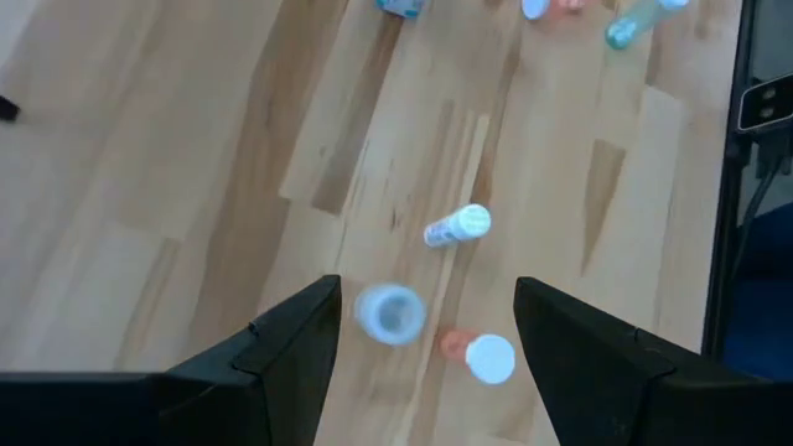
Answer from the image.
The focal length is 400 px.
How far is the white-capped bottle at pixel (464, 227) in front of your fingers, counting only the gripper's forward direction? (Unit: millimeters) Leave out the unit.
114
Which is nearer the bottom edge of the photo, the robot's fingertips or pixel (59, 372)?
pixel (59, 372)
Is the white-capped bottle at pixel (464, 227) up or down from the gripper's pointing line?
down
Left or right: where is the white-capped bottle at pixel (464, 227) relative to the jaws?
right
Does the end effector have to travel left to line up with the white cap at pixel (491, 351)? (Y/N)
N
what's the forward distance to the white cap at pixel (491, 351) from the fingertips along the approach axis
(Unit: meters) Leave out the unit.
0.09
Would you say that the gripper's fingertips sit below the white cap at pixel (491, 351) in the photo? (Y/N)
N
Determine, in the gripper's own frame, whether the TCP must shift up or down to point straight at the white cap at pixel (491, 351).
down
